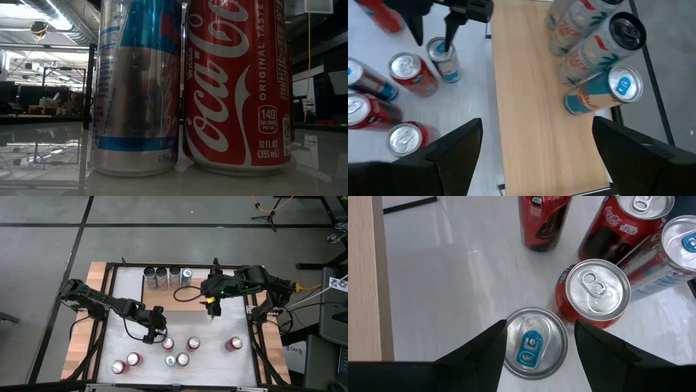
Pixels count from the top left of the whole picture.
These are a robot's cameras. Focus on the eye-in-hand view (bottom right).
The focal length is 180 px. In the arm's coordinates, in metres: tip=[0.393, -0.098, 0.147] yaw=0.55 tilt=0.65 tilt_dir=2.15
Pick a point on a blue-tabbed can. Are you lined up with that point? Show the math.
Blue-tabbed can: pixel (533, 342)
Spot straight below the gripper: (538, 329)
Offset right in the image ~ -0.004 m
Offset up in the image ~ -0.010 m
Image right, in the arm's axes = (cos(yaw), sin(yaw)) = (cos(0.55), sin(0.55)) = (0.853, 0.523)
Image up, in the arm's axes = (-sin(yaw), cos(yaw)) = (-0.523, 0.853)
Move = offset right * image right + offset up * image up = -0.004 * (0.853, 0.523) + (-0.010) * (-0.523, 0.853) = (0.002, -0.011) m
Target = tip + move = (0.393, -0.098) + (0.002, -0.011) = (0.395, -0.109) m
Distance to move = sqrt(0.002**2 + (-0.011)**2) = 0.011 m
Lined up (within 0.02 m)? 0.011 < 0.02, so yes
